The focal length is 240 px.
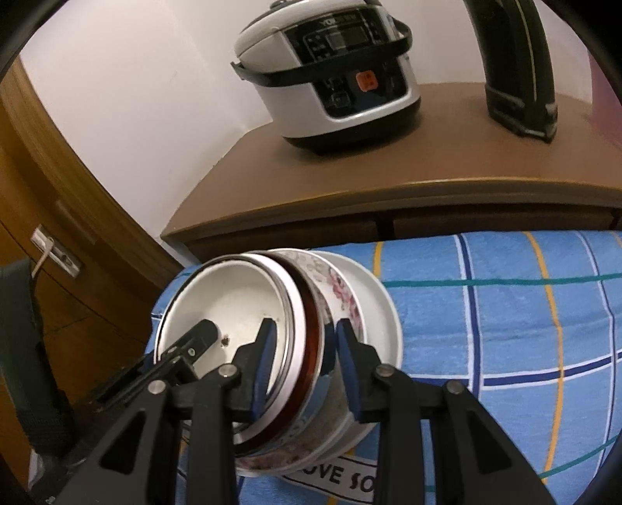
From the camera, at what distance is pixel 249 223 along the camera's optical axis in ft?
0.956

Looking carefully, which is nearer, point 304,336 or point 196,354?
point 304,336

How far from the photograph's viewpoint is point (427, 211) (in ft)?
0.681

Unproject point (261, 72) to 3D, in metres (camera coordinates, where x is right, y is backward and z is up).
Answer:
(-0.045, -0.190, 0.209)

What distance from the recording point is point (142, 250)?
341 millimetres

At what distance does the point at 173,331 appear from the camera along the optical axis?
14.8 cm

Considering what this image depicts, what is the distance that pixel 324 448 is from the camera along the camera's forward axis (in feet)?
0.326

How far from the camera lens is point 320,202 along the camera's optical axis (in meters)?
0.234

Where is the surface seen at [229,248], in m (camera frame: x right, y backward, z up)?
(-0.113, -0.354, 0.026)

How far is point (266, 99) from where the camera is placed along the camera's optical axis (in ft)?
0.776

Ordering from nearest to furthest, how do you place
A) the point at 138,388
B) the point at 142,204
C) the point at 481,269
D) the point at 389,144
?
the point at 138,388
the point at 481,269
the point at 389,144
the point at 142,204

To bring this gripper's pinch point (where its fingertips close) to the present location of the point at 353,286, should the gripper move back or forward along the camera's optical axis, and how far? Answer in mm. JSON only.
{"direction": "forward", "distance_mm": 71}

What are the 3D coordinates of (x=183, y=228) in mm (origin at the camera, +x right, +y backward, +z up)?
(-192, -343, 60)

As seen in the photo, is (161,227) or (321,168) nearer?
(321,168)

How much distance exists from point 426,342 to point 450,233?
127 mm

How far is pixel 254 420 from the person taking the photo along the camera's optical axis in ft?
0.208

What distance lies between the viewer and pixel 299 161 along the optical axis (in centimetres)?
30.5

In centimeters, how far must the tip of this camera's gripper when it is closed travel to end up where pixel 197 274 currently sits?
8.5

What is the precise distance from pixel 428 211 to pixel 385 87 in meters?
0.142

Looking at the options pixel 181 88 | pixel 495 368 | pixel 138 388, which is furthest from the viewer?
pixel 181 88

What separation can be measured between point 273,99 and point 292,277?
230 mm

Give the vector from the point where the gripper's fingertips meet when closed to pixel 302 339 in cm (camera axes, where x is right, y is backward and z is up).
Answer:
(-0.2, 3.2, 0.5)

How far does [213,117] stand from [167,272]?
39.0 cm

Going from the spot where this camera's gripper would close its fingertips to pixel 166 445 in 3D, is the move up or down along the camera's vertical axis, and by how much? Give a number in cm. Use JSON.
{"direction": "down", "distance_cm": 1.7}

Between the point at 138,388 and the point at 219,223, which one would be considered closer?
the point at 138,388

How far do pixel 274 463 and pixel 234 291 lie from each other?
121mm

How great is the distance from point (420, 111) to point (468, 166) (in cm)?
17.8
